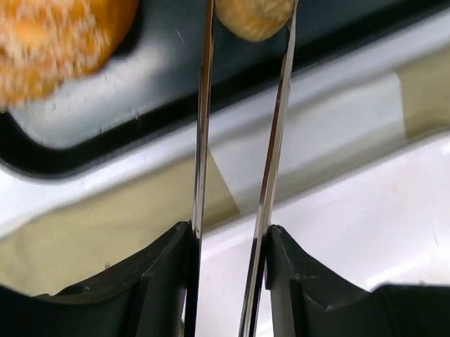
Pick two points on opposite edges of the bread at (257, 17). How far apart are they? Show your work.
Real size ≈ 3.7 cm
Opposite edges: (217, 17), (290, 17)
Size in pixels = 290 - 217 = 73 px
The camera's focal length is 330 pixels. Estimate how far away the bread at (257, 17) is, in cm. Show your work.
Depth = focal length · real size / size in pixels = 330 · 3.7 / 73 = 16.7 cm
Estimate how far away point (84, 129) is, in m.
0.213
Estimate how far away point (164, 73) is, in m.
0.207
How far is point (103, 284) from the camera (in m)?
0.079
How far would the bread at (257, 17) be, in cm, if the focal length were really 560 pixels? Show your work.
Depth = focal length · real size / size in pixels = 560 · 3.7 / 73 = 28.4 cm
